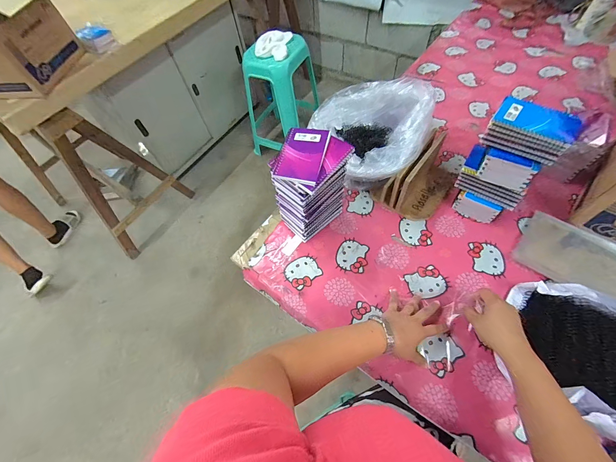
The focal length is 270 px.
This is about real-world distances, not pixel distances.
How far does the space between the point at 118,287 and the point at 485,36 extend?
6.472ft

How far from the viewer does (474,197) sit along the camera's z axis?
0.639 m

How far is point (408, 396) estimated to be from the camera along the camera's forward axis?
505mm

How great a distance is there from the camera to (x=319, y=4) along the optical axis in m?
1.700

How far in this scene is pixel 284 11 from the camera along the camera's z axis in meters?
1.615

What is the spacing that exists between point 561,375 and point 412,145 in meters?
0.509

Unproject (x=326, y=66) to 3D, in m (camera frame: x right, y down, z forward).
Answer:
(0.131, -1.198, 1.994)

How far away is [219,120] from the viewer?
69.83 inches

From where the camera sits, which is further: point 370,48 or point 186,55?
point 370,48

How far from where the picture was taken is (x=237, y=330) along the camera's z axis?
1267mm

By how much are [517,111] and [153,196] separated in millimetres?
1562

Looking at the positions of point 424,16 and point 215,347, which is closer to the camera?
point 215,347

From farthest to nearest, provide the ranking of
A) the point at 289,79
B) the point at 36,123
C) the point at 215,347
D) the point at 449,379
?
1. the point at 289,79
2. the point at 215,347
3. the point at 36,123
4. the point at 449,379

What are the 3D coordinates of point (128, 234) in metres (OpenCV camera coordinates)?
(-0.958, 0.019, 1.457)

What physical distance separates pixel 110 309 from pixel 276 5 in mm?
1899

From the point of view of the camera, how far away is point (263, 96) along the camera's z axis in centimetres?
198.3

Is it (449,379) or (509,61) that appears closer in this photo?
(449,379)

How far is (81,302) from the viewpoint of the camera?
1.410m

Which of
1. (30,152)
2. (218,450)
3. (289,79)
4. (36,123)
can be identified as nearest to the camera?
(218,450)

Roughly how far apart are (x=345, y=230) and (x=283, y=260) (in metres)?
0.172

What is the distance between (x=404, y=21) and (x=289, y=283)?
170.7cm

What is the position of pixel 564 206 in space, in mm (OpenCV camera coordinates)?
(646, -61, 690)

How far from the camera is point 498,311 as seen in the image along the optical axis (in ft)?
1.542
